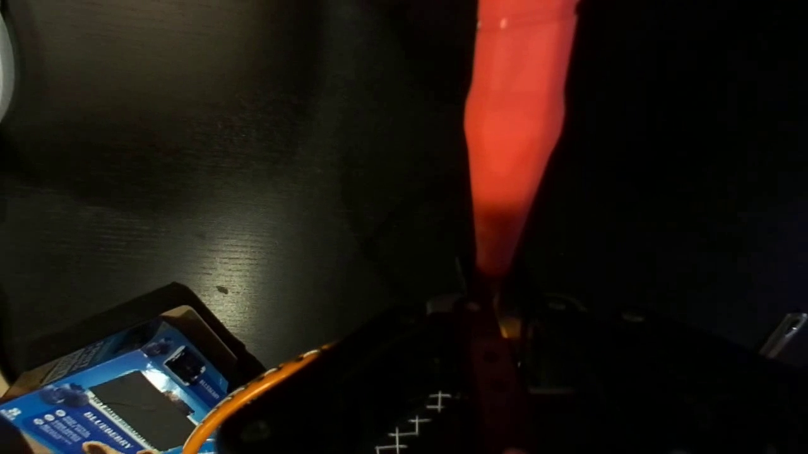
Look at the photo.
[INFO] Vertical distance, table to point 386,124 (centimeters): 0
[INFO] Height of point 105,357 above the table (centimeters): 4
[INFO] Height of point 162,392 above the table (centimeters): 4
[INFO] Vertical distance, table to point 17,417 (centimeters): 5
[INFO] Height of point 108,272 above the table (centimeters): 0
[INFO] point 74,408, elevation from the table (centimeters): 5
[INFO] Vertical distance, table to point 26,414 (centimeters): 5
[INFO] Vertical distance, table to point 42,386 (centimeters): 4
